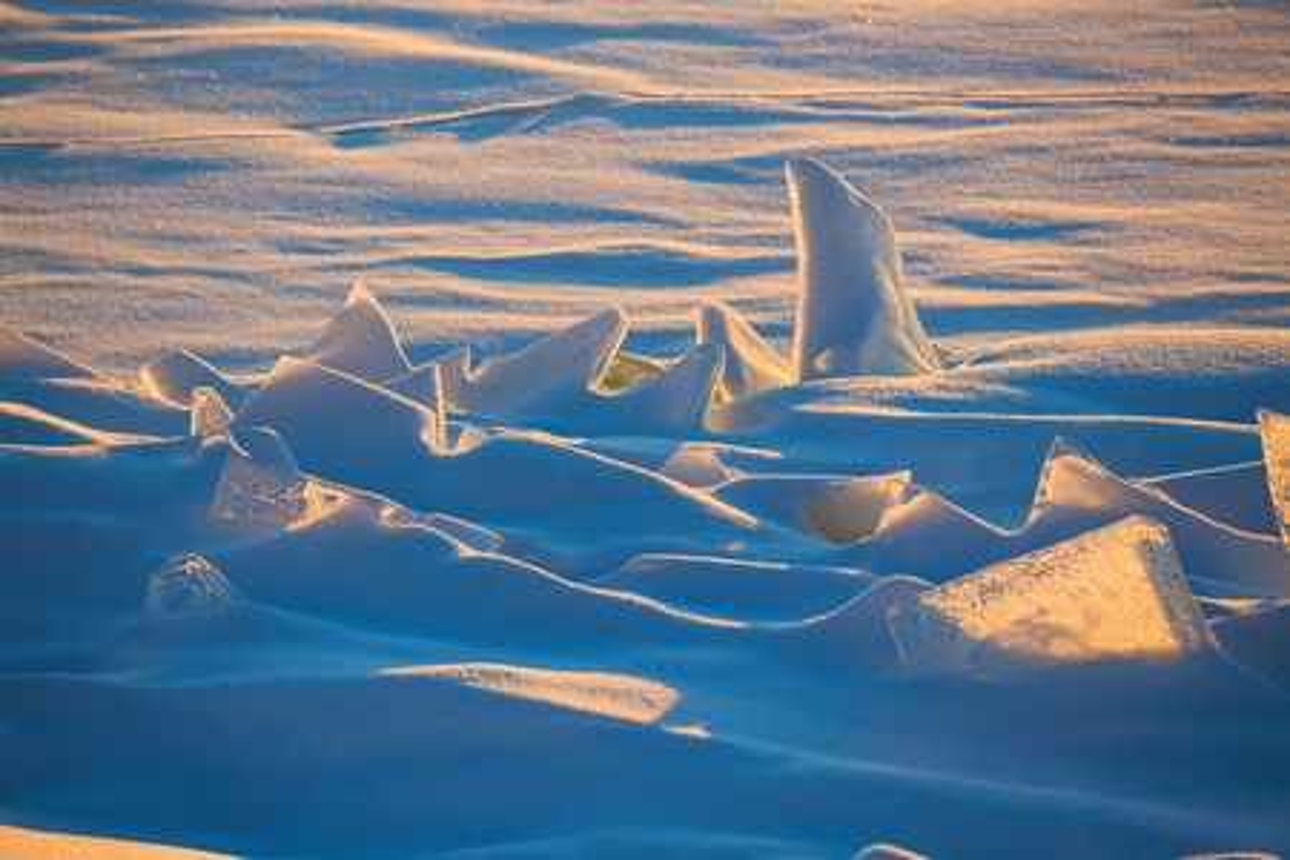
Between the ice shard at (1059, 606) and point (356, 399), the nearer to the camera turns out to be the ice shard at (1059, 606).
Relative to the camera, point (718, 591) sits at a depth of 4.91 metres.
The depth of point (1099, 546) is 4.42 metres.
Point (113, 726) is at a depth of 4.37 metres.
